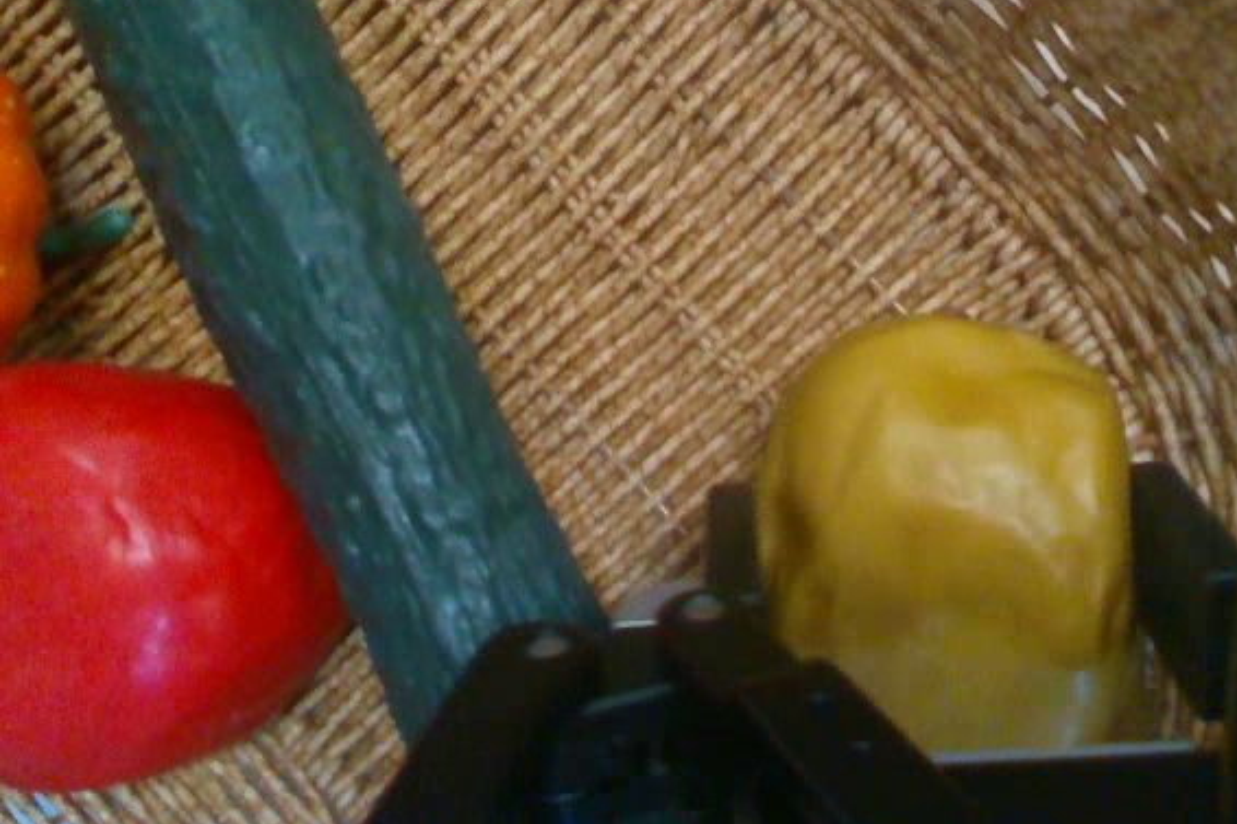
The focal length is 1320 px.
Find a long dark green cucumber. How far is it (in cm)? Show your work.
Pixel: (285, 300)
Endpoints: (186, 279), (397, 179)
Span in pixels = sqrt((397 - 186)**2 + (279 - 179)**2) = 233 px
Actual span ~ 3.7 cm
Distance = focal length * actual span / span in pixels = 1320 * 3.7 / 233 = 21.0 cm
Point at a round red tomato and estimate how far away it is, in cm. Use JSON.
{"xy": [143, 573], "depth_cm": 20.0}
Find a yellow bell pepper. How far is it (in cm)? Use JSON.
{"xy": [949, 519], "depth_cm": 16.9}
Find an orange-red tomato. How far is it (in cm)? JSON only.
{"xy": [20, 245], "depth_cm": 22.3}
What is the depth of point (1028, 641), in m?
0.167
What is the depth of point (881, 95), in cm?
22.7
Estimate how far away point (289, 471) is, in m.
0.208
